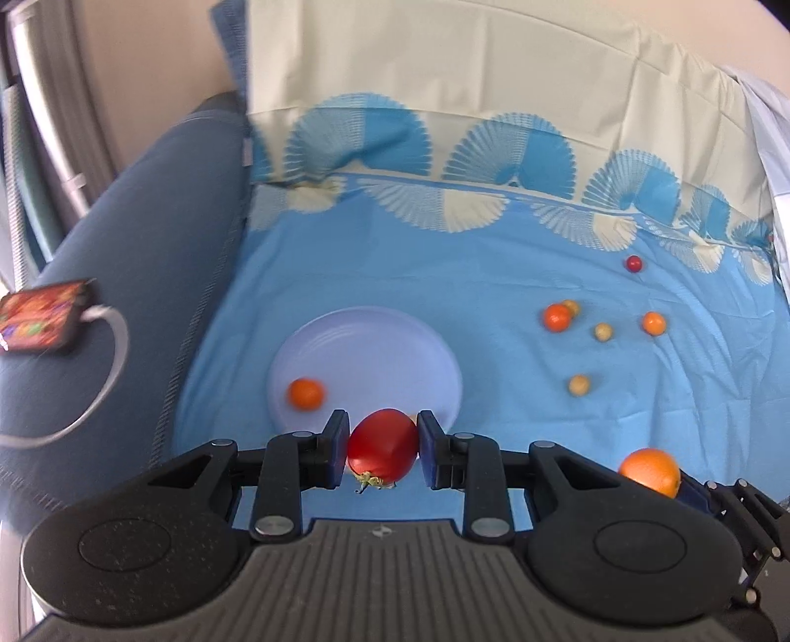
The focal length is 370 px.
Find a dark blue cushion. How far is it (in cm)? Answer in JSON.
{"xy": [157, 241], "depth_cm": 33.4}
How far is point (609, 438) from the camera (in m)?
0.352
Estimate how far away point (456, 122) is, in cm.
54.0
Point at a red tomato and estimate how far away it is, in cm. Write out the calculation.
Pixel: (385, 442)
Edge pixels: (365, 417), (401, 478)
Size in pixels = √((401 − 365)² + (478 − 417)²) = 71 px
Real size ≈ 2.7 cm
Depth = focal length × real size / size in pixels = 370 × 2.7 / 71 = 14.1 cm
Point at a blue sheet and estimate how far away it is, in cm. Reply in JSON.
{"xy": [536, 255], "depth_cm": 53.2}
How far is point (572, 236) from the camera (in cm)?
57.1
